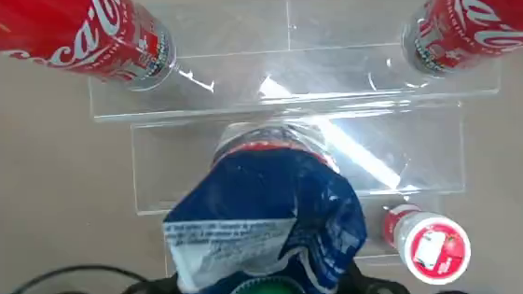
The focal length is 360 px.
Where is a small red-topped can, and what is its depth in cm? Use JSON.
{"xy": [431, 243], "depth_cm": 29.2}
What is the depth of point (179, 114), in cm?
25.4
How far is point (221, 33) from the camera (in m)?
0.250
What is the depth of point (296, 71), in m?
0.254
